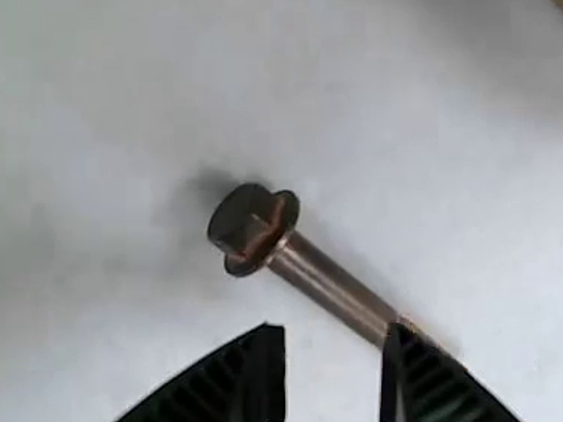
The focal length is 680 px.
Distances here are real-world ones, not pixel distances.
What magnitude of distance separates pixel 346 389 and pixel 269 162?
6.0cm

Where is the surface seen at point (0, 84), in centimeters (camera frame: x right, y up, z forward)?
(-5.5, 2.4, 13.8)

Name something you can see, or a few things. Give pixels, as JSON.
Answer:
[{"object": "copper-brown bolt", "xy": [289, 259]}]

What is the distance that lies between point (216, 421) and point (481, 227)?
0.272 feet

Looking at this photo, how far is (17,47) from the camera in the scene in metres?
0.136

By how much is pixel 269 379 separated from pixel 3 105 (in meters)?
0.075

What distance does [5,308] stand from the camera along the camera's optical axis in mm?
151

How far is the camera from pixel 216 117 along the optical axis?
0.144m

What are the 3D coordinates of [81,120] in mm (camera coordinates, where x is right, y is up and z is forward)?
(-40, 18, 142)

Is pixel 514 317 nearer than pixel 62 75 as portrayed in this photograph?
No

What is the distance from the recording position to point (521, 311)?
0.541ft

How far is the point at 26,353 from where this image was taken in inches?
6.08

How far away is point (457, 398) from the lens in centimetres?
10.4

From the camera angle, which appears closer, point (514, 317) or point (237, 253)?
point (237, 253)

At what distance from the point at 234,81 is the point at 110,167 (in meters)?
0.032

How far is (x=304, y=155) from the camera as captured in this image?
0.148 meters

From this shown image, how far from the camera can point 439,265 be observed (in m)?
0.159
